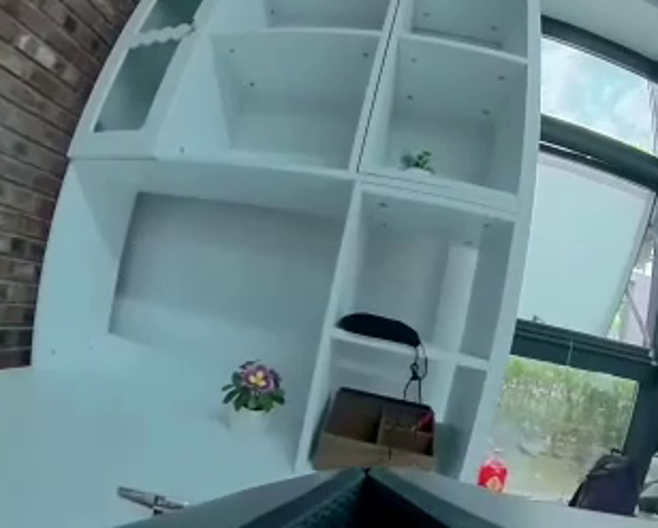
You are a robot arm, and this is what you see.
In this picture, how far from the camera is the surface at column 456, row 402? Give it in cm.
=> 56.7
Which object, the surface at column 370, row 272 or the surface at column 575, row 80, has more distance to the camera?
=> surface at column 575, row 80
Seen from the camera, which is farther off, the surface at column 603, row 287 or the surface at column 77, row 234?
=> surface at column 603, row 287
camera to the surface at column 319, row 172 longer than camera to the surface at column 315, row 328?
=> No
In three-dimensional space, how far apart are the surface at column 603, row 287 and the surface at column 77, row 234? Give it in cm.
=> 177.2
